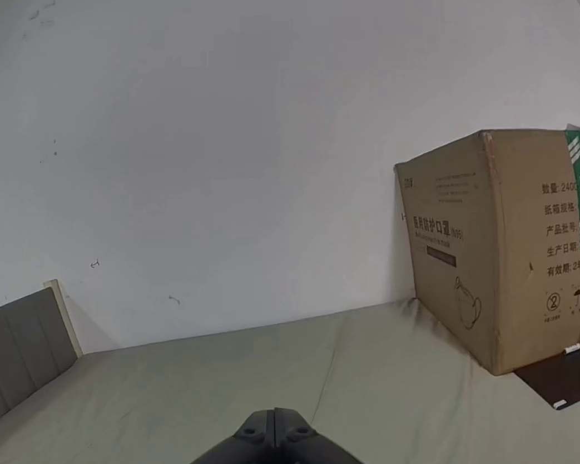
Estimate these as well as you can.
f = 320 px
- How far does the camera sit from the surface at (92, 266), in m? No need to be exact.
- 1.18 metres
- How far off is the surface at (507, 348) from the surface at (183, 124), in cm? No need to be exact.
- 122 centimetres
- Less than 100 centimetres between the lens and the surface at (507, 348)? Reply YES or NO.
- YES
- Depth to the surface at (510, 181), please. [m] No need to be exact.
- 0.50 metres
